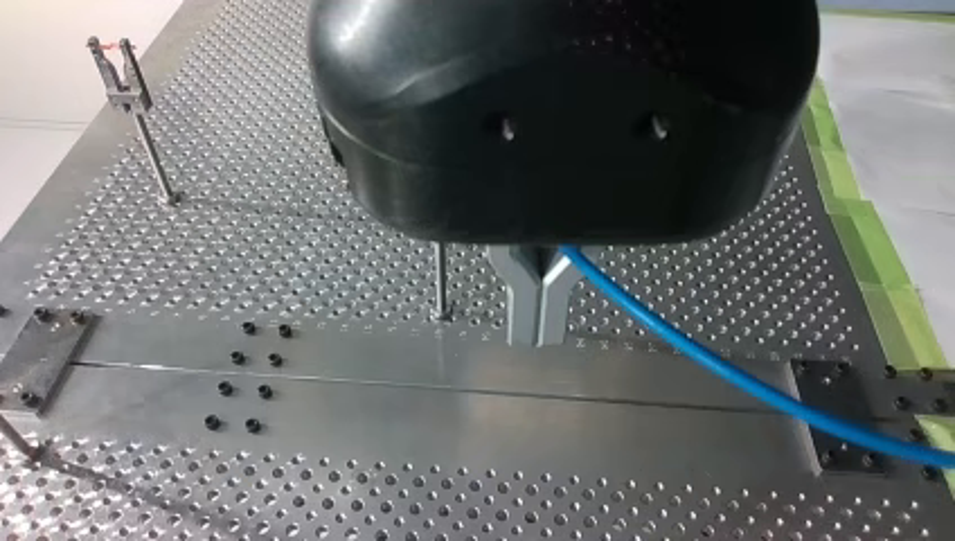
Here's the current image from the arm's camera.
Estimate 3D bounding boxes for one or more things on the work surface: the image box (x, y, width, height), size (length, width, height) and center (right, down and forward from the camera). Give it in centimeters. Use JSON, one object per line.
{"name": "metal post", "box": [432, 241, 18, 79], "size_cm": [1.6, 1.3, 7.0], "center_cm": [-3.0, 1.2, 56.7]}

